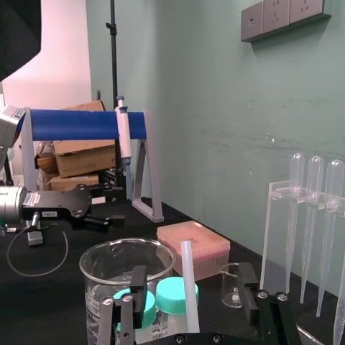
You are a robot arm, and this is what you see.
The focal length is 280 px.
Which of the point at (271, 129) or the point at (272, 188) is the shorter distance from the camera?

The point at (272, 188) is closer.

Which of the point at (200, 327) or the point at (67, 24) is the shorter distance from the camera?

The point at (200, 327) is closer.

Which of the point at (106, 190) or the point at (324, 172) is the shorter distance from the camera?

The point at (106, 190) is closer.

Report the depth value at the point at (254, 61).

It's about 85 centimeters away.

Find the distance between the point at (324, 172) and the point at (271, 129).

My estimate is 21 centimeters.

